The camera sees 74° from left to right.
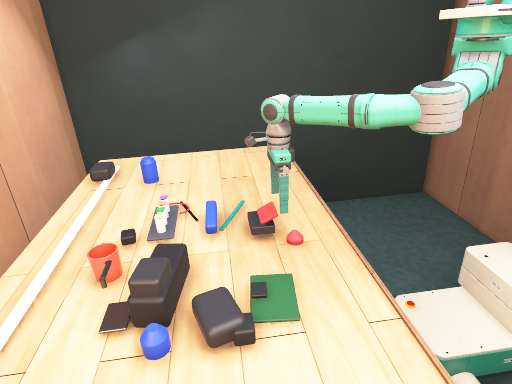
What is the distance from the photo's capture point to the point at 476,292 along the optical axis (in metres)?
1.56

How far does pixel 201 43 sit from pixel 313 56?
0.81 m

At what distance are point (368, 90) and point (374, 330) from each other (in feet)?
7.55

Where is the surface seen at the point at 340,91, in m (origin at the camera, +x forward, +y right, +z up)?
(2.629, 0.649, 0.772)

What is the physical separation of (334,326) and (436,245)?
1941 mm

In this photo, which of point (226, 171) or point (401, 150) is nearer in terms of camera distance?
point (226, 171)

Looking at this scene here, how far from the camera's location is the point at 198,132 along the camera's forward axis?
2610mm

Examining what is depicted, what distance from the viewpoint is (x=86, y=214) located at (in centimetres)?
124.9

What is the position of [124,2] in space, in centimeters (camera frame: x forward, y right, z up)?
(220.1, -84.6, 121.9)

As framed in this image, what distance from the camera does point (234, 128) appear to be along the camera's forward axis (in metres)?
2.63

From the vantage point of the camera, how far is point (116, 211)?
1.28 m

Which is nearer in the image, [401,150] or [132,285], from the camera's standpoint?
[132,285]

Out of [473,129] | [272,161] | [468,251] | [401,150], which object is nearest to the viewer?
[272,161]

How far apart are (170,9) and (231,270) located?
2001mm

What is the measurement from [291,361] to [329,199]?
7.982 ft

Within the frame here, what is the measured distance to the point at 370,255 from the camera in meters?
2.28

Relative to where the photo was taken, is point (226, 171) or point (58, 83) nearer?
point (226, 171)

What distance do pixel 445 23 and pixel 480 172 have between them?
1.13 meters

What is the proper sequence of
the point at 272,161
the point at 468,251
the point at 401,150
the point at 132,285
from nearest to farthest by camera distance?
1. the point at 132,285
2. the point at 272,161
3. the point at 468,251
4. the point at 401,150

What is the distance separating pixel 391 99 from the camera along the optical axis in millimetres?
753

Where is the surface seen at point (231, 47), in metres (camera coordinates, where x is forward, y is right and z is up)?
(2.397, -0.172, 1.012)

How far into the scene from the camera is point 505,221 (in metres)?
2.25

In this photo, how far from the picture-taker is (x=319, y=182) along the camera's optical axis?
2.93 m
